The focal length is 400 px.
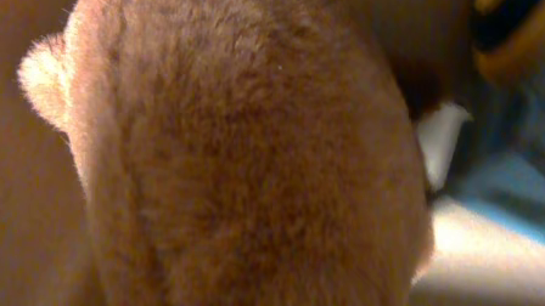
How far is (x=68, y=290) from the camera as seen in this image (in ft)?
0.552

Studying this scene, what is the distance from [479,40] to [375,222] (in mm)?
63

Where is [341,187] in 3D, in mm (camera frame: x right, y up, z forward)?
(12, -6, 70)

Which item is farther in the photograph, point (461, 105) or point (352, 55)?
point (461, 105)

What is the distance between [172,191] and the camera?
0.065 meters

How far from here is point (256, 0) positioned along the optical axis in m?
0.071

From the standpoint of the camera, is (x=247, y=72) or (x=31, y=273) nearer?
(x=247, y=72)

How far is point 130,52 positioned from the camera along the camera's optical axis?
70 millimetres

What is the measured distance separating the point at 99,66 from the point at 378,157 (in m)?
0.055

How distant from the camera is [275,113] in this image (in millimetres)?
68

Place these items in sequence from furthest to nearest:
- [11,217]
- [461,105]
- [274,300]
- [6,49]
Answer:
[11,217] > [6,49] > [461,105] > [274,300]

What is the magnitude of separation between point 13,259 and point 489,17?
0.199 meters

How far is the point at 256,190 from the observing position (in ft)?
0.215

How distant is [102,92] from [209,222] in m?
0.031

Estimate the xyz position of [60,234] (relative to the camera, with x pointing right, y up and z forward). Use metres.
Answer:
(-0.087, -0.033, 0.161)

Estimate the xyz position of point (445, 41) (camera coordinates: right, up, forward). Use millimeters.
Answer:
(49, 31, 109)

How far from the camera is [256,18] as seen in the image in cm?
7.0

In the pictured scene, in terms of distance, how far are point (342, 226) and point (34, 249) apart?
152 millimetres

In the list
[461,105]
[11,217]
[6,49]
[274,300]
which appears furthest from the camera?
[11,217]

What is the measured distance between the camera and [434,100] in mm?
113

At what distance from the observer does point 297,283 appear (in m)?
0.064

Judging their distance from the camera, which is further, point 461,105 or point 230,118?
point 461,105
